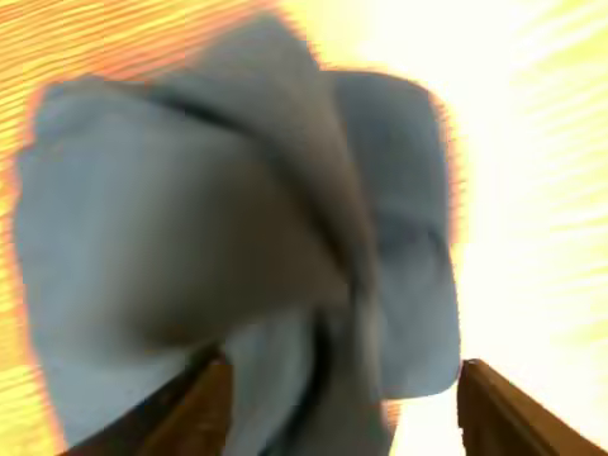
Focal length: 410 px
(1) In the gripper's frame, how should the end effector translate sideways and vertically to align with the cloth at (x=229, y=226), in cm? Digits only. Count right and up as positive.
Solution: [-7, -4]
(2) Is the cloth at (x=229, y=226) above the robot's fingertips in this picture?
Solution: yes
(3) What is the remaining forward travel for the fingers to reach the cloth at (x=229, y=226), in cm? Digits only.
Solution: 15
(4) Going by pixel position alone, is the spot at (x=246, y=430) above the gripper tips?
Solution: no
